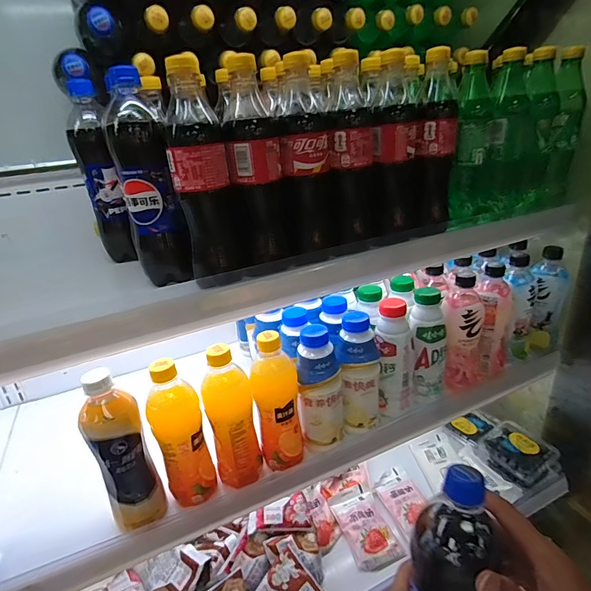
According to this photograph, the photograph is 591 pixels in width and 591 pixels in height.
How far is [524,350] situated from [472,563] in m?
0.50

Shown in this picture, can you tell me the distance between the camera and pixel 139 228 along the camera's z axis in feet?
1.51

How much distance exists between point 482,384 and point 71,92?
75.8 cm

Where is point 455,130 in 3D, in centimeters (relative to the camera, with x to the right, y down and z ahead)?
(21.4, -22.0, 51.6)

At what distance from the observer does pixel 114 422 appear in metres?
0.43

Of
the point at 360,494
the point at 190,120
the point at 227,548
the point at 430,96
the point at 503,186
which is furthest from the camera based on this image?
the point at 360,494

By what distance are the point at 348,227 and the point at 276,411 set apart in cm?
26.1

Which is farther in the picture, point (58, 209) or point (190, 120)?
point (58, 209)

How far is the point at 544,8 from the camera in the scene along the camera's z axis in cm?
72.5

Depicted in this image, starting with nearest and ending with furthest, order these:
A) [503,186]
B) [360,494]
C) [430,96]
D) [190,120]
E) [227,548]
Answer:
[190,120], [430,96], [503,186], [227,548], [360,494]

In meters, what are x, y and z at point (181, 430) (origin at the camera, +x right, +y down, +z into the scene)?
(-0.136, 0.162, 0.462)

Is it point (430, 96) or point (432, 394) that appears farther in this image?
point (432, 394)

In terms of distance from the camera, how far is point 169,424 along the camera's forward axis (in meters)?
0.46

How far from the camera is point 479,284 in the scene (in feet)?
2.13

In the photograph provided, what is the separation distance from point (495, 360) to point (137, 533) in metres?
0.60

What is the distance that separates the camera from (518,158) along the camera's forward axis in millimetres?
570

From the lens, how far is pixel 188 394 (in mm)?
467

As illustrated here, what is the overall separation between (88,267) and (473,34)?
857 mm

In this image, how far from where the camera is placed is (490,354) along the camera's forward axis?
662 millimetres

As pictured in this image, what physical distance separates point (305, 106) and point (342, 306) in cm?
28.6

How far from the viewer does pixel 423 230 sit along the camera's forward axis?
0.56m

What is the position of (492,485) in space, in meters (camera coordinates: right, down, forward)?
(0.394, 0.381, 0.774)

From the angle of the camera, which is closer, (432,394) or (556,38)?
(432,394)
